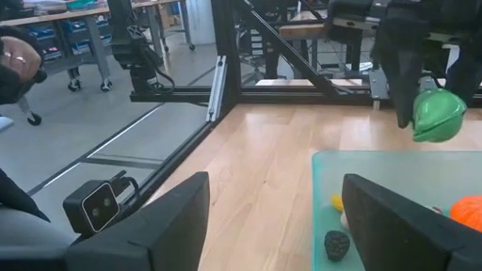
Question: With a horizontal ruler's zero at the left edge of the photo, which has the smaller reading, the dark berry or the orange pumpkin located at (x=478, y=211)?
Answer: The dark berry.

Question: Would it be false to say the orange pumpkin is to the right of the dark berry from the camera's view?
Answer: No.

